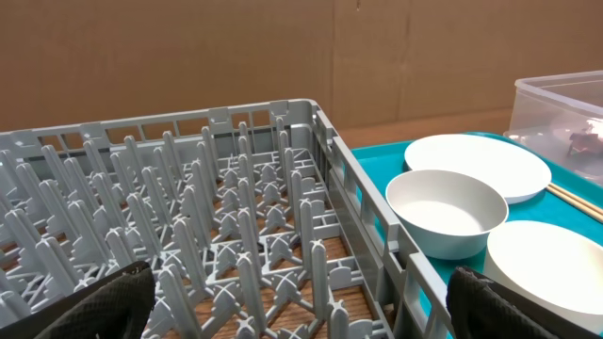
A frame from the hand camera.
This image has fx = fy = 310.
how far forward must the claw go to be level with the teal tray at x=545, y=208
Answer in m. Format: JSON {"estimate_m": 0.245}
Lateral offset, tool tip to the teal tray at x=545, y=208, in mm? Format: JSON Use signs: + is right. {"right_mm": 299}
